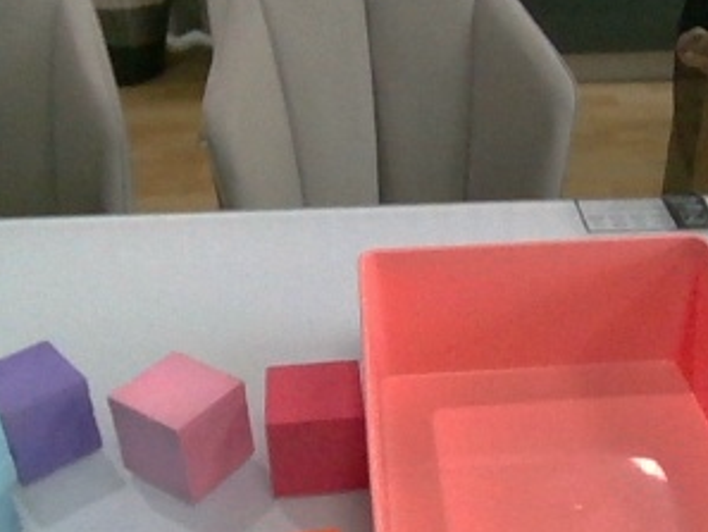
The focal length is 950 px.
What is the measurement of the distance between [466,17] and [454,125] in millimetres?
123

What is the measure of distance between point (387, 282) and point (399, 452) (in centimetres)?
11.4

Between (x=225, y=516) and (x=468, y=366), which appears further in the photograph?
(x=468, y=366)

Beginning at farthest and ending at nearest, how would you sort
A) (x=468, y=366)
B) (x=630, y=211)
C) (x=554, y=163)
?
(x=554, y=163) > (x=630, y=211) > (x=468, y=366)

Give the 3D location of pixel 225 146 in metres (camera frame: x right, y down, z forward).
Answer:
(-0.134, -0.123, 1.031)

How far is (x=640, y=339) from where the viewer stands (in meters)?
0.68

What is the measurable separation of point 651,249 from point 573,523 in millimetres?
199

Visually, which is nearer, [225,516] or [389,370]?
[225,516]

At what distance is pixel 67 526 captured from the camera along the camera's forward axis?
57.8 centimetres

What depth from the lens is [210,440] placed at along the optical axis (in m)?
0.58

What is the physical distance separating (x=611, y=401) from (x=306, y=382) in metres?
0.22

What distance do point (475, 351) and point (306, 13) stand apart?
0.58 m

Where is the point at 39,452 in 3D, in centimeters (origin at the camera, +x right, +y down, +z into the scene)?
(-19.9, 11.9, 60.7)

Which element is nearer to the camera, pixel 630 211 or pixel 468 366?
pixel 468 366

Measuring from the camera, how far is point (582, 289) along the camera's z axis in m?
0.65

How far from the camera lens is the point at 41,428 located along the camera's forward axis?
60.2 cm

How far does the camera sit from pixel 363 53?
114.4 centimetres

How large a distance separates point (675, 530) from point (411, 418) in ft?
0.63

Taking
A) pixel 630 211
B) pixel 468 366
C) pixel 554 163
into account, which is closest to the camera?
pixel 468 366

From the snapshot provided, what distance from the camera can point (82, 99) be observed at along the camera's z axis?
1154 millimetres

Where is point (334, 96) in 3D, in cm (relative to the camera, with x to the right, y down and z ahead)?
(-2.1, -19.5, 114.0)

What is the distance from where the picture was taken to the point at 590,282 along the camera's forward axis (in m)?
0.65

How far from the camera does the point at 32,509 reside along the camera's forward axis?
592 mm
